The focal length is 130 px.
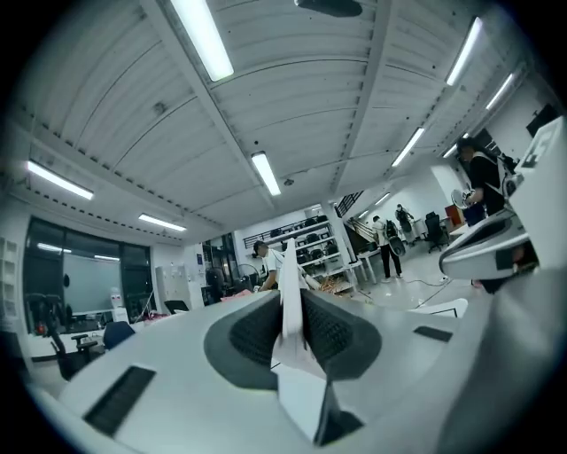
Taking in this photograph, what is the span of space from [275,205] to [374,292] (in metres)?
3.246

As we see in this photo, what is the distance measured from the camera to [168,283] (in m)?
2.790

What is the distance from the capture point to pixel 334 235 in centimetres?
334.9

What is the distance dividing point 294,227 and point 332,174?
1642mm

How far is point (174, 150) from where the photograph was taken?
4.366 feet

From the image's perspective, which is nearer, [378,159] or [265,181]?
[265,181]

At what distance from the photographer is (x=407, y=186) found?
3547 millimetres

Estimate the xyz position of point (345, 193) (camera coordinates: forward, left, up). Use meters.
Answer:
(3.760, -1.804, 0.966)

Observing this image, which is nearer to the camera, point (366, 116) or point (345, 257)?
point (366, 116)

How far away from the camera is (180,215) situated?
2.465 meters

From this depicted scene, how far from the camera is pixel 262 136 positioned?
167.4 cm

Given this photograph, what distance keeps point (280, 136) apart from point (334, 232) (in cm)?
259.7

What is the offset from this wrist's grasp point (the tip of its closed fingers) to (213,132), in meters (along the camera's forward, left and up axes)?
(1.252, 0.908, 1.226)

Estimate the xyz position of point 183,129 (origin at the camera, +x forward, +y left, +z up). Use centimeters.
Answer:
(115.6, 121.0, 114.3)

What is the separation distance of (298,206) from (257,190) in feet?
4.605

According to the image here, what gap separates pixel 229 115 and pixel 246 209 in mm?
2462

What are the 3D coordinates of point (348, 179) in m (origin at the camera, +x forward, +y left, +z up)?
(3.492, -1.785, 1.319)

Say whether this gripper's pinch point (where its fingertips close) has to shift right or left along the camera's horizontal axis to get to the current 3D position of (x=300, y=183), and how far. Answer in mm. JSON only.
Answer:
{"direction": "right", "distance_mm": 350}

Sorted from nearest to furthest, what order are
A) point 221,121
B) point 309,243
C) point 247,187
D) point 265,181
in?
point 221,121, point 265,181, point 247,187, point 309,243

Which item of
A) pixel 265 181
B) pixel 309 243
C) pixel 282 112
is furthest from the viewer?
pixel 309 243

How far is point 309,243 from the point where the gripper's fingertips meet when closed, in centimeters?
325.1

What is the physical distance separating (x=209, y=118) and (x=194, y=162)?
0.743m

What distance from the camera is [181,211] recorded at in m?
2.495

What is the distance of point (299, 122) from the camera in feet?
5.241

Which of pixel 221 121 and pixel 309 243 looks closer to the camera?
pixel 221 121

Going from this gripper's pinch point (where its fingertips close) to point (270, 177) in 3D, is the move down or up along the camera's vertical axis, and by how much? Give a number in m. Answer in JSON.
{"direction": "up", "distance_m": 0.829}

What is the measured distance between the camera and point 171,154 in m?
1.368
